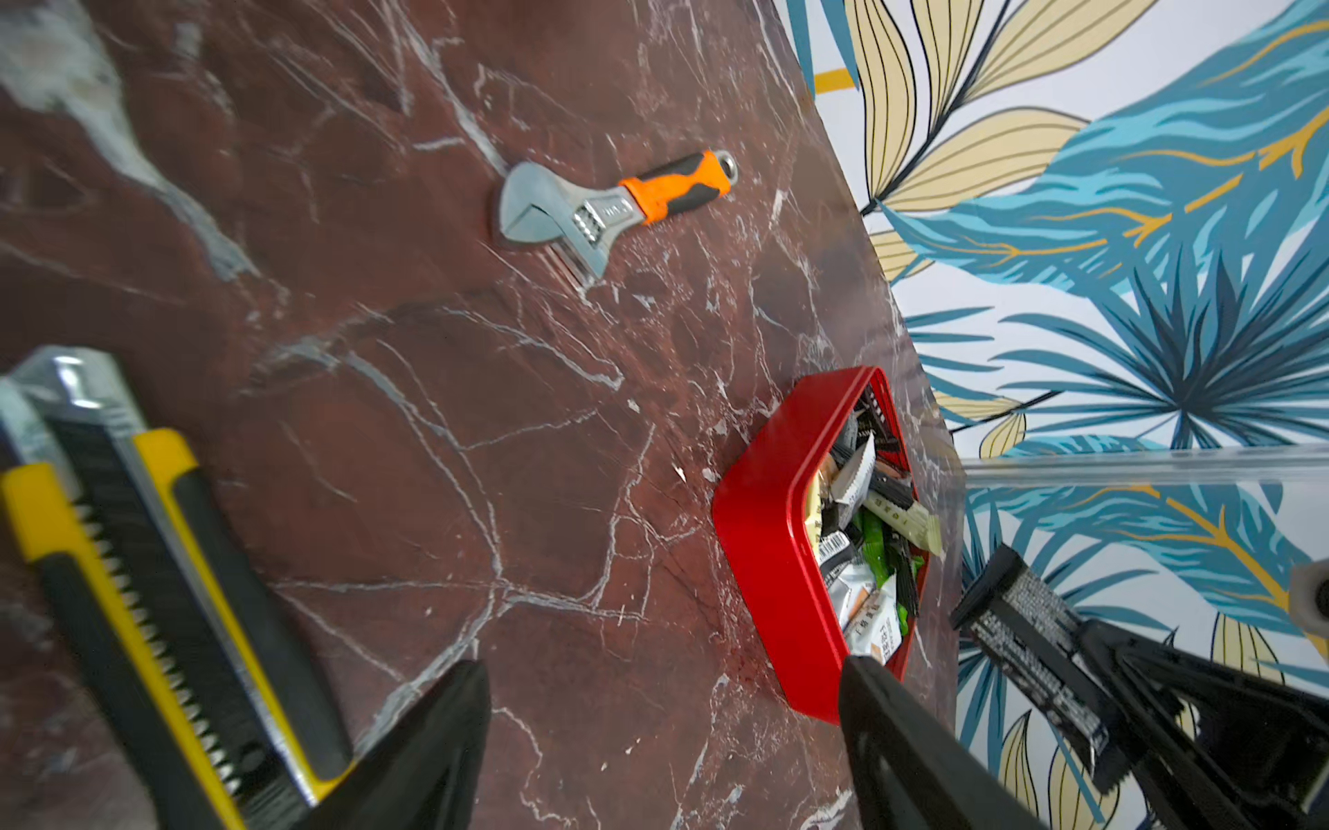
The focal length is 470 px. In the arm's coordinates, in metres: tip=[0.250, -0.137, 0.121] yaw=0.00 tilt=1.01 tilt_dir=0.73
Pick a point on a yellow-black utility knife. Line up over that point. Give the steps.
Yellow-black utility knife: pixel (145, 611)
Spot straight below the gripper: (428, 593)
Offset right in the picture ~ -0.070 m
Offset up in the picture ~ 0.009 m (as if seen from straight overhead; perspective puts the point's pixel below the landing spot)
Picture right, in the arm's axes = (cos(yaw), sin(yaw)) = (cos(0.00), sin(0.00)) = (1.000, 0.000)
Picture up, in the arm's axes = (-sin(yaw), cos(yaw)) = (0.000, 1.000)
Move = offset right * picture right + offset up * picture up = -0.070 * (1.000, 0.000) + 0.009 * (0.000, 1.000) = (-0.070, 0.009) m
Goal = tip + move = (0.250, -0.137) + (-0.070, 0.009) = (0.180, -0.128) m
Length of the move = sqrt((-0.070)**2 + 0.009**2) = 0.071 m
Lined up before moving (within 0.02 m)? 0.071 >= 0.02, so no
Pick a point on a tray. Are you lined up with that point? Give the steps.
Tray: pixel (763, 545)
Spot straight below the gripper: (428, 593)
Offset right in the picture ~ 0.168 m
Offset up in the picture ~ 0.003 m
Picture right, in the arm's axes = (cos(yaw), sin(yaw)) = (cos(0.00), sin(0.00)) = (1.000, 0.000)
Picture up, in the arm's axes = (-sin(yaw), cos(yaw)) = (0.000, 1.000)
Move = offset right * picture right + offset up * picture up = 0.168 * (1.000, 0.000) + 0.003 * (0.000, 1.000) = (0.168, 0.003) m
Goal = tip + move = (0.250, -0.137) + (0.168, 0.003) = (0.418, -0.134) m
Length of the move = sqrt(0.168**2 + 0.003**2) = 0.168 m
Lined up (within 0.02 m)? 0.168 >= 0.02, so no
